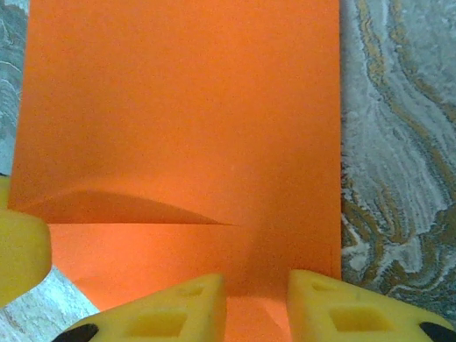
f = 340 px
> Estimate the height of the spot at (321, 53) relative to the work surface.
0 mm
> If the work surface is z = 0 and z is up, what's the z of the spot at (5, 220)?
42 mm
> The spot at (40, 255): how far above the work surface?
37 mm
